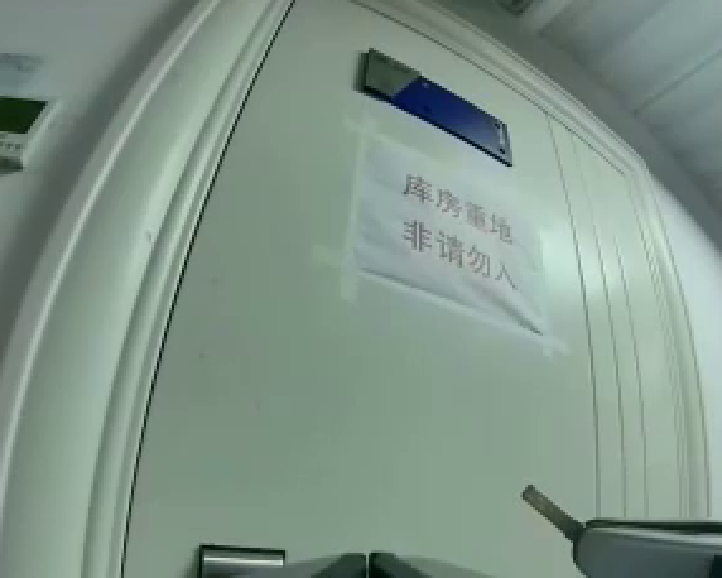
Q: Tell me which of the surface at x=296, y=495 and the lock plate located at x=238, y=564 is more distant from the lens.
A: the surface at x=296, y=495
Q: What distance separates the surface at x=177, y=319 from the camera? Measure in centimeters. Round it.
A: approx. 31 cm
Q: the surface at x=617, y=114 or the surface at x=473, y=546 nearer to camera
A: the surface at x=473, y=546
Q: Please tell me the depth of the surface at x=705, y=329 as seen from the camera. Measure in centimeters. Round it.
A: approx. 83 cm
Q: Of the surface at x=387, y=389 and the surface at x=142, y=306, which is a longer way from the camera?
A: the surface at x=387, y=389
